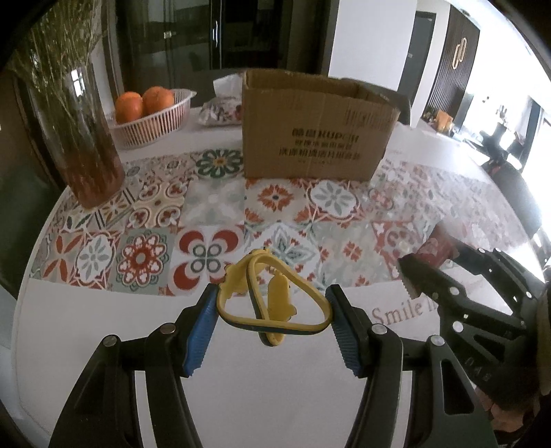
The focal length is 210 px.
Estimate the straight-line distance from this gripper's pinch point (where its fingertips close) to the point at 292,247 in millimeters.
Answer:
135

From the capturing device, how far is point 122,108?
1.029 ft

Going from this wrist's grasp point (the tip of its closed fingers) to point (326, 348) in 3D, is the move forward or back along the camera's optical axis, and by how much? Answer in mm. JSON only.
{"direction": "forward", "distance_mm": 60}

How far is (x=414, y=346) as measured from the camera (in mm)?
64

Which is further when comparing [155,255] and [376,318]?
[155,255]

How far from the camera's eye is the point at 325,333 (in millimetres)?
200

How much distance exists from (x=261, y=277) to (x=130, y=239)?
195mm

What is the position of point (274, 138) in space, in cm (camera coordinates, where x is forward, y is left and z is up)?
(27.5, -0.2, 13.5)

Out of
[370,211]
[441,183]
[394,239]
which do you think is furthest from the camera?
[441,183]

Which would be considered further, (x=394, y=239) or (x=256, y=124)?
(x=394, y=239)

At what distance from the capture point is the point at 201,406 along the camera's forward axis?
0.476 feet

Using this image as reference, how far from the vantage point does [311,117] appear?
250 millimetres

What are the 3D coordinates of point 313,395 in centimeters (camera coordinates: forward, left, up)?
(15.9, -4.0, -15.7)

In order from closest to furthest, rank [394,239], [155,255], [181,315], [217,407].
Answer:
1. [181,315]
2. [217,407]
3. [155,255]
4. [394,239]

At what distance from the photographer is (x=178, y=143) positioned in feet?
1.328

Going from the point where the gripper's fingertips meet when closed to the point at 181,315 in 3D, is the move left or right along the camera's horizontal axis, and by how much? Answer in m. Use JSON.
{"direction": "left", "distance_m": 0.041}

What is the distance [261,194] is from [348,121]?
17.0cm

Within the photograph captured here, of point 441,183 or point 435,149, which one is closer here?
point 441,183

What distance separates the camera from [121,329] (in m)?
0.179

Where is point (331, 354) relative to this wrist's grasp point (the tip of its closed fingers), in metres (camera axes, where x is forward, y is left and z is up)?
(0.056, -0.060, -0.088)

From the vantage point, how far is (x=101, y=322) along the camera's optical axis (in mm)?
178

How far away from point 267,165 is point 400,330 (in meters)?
0.297

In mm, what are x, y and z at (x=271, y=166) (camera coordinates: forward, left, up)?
(318, 3, 105)

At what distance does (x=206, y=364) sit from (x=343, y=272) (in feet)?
0.611

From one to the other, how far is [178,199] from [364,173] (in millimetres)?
315

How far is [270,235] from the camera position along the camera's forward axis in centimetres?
27.1

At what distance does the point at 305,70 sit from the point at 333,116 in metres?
1.496
